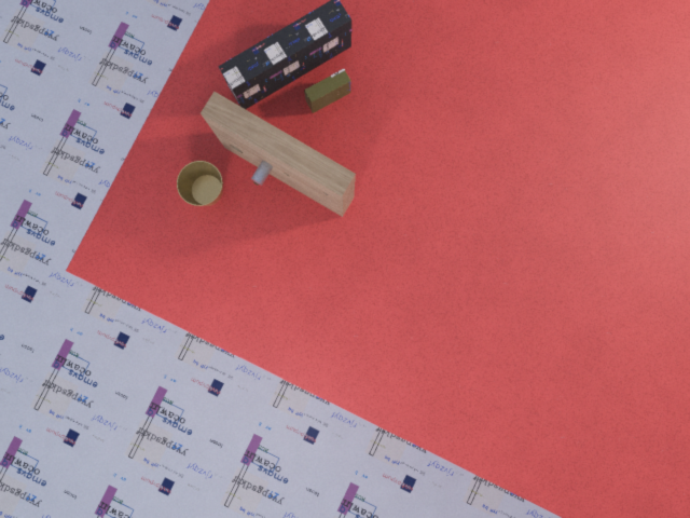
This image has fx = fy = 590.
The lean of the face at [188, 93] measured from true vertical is 90°.
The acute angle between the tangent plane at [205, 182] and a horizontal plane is 0°.
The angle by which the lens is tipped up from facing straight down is 5°.
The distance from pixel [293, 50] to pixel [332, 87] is 8.0 centimeters.
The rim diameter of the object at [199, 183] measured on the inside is 6.6 centimeters.
